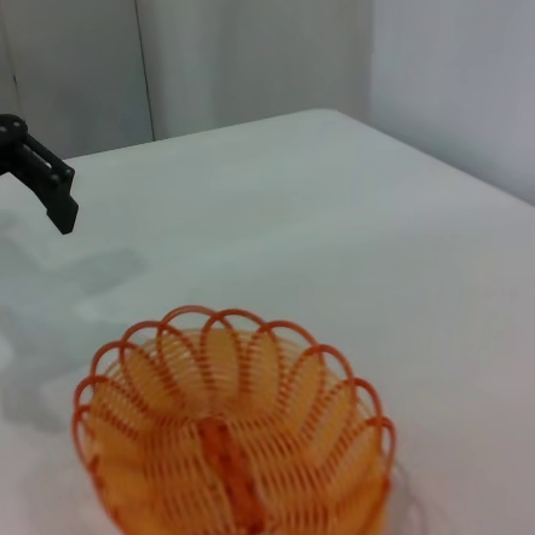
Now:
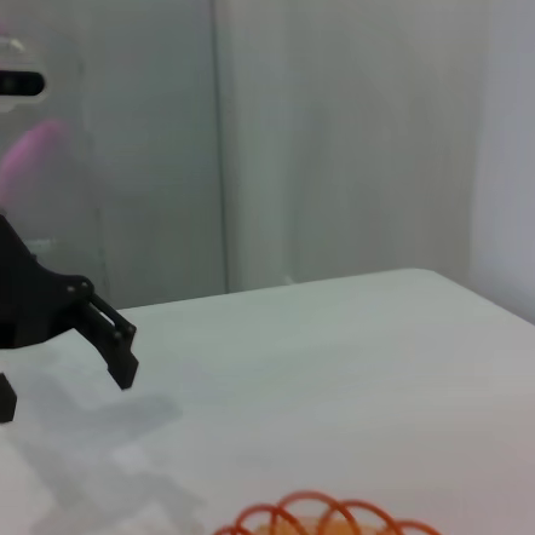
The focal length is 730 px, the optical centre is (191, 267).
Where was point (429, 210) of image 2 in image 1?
[335, 47]
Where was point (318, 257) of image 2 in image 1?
[236, 102]
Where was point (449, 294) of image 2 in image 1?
[348, 130]
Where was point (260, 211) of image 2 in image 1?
[181, 56]
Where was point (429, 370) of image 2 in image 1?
[318, 201]
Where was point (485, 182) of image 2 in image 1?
[386, 14]
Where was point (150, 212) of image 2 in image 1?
[69, 61]
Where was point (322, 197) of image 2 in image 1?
[238, 39]
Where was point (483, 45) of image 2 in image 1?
out of view
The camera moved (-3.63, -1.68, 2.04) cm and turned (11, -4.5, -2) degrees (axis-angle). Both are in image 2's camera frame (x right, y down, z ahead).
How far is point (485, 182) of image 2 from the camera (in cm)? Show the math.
Match in image 1: (386, 14)
Lens distortion: small
With the camera's turn undone = (386, 14) rotated by (-11, 4.5, 2) degrees = (445, 166)
Disparity in x = 445 - 485 = -40 px
Pixels from centre = 445 - 191 = 254 px
Depth = (focal length * move right - pixels from centre * move ahead) / disparity = (730 * (-3.63) - 254 * 2.04) / (-40) = (-2649.9 - 518.16) / (-40) = -3168.06 / (-40) = 79.2 cm
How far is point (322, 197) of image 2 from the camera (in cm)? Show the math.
Match in image 1: (238, 39)
Lens distortion: small
With the camera's turn undone = (238, 39) rotated by (-11, 4.5, 2) degrees = (298, 187)
Disparity in x = 298 - 322 = -24 px
Pixels from centre = 298 - 191 = 107 px
Depth = (focal length * move right - pixels from centre * move ahead) / disparity = (730 * (-3.63) - 107 * 2.04) / (-24) = (-2649.9 - 218.28) / (-24) = -2868.18 / (-24) = 119.5 cm
